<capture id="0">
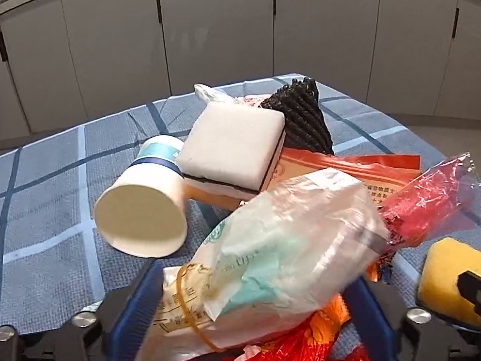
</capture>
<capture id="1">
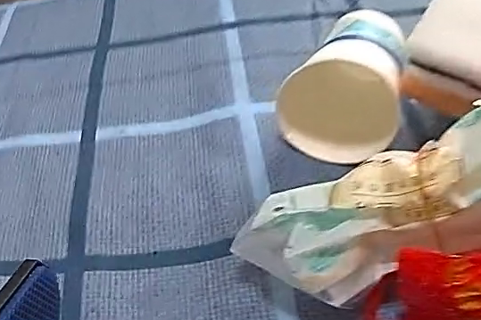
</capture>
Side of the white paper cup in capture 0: left.
